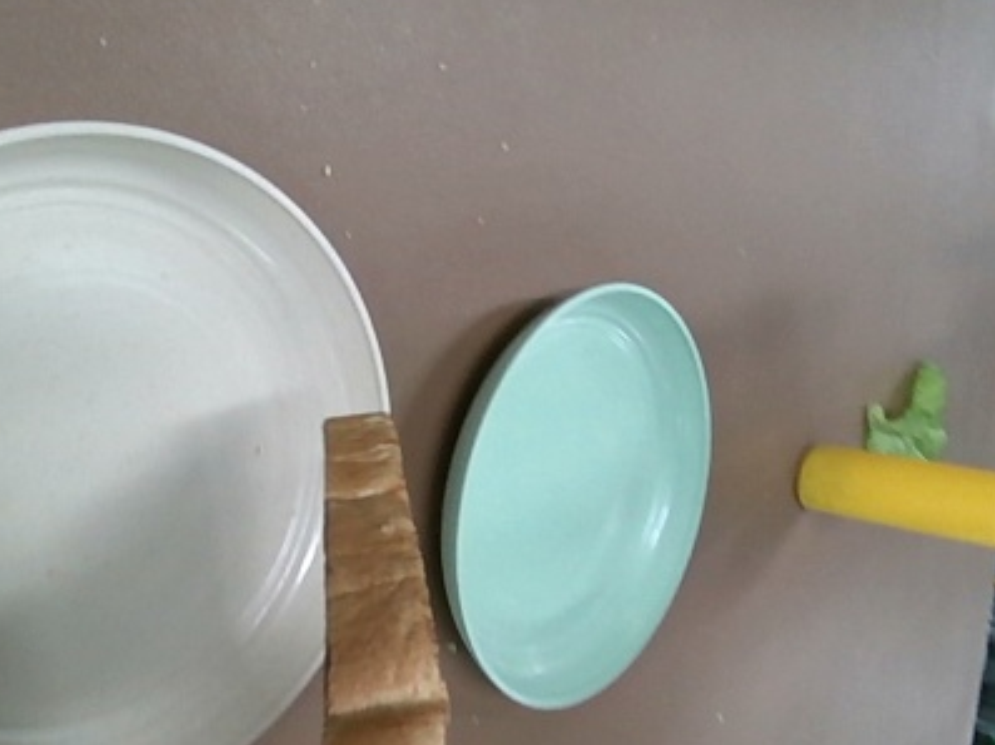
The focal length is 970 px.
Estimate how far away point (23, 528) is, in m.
0.274
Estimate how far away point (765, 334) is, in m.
0.630
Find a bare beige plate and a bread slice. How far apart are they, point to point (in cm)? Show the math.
Bare beige plate: pixel (16, 477), depth ≈ 27.0 cm
Bread slice: pixel (382, 628), depth ≈ 15.4 cm
Difference across the image ≈ 11.2 cm
Depth difference = 27.0 - 15.4 = 11.6 cm
Total distance = √(difference across the image² + depth difference²) = √(11.2² + 11.6²) = 16.1 cm
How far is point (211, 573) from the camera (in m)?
0.324
